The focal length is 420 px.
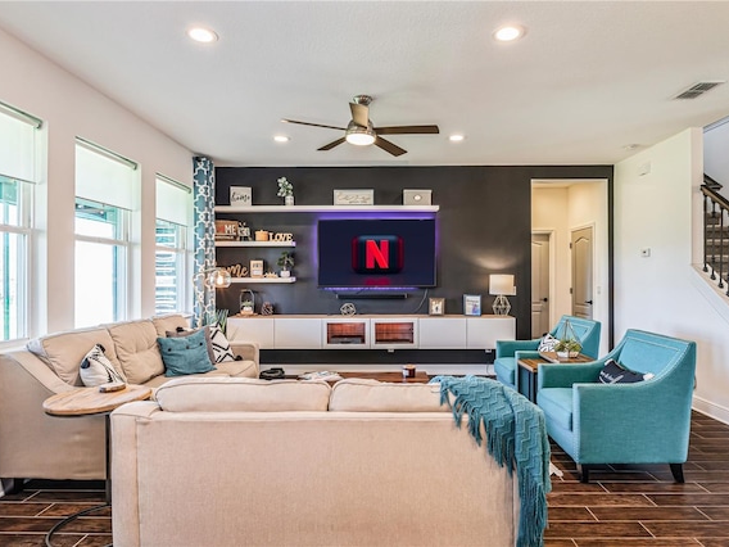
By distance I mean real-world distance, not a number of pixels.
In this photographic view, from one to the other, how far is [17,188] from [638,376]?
465 cm

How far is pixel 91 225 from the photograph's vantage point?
3907mm

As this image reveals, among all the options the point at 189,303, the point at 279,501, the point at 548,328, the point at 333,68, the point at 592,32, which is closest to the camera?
the point at 279,501

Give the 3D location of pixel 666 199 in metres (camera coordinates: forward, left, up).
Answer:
(4.74, -3.47, 0.85)

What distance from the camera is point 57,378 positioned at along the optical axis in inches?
111

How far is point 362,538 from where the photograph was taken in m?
1.90

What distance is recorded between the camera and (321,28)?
2.66 meters

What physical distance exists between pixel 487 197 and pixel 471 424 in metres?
4.73

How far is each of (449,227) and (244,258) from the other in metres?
3.02

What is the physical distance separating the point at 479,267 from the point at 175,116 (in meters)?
4.23

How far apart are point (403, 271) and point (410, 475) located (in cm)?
423

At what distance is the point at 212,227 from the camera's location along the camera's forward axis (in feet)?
19.0

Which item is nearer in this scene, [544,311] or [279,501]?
[279,501]

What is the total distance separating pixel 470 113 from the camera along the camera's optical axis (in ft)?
13.3

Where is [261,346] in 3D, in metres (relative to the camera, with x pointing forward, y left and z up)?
(5.78, 1.39, -0.98)

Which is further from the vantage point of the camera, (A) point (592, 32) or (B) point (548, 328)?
(B) point (548, 328)

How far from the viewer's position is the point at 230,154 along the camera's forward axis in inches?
221

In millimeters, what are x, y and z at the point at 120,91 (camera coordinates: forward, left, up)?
(3702, 2094, 1558)

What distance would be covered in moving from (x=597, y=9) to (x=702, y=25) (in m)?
0.76

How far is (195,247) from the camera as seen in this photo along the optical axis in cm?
563

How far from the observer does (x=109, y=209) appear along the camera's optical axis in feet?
13.7

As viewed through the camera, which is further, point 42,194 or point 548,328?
point 548,328

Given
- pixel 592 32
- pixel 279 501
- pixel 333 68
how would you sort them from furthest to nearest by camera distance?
pixel 333 68 → pixel 592 32 → pixel 279 501
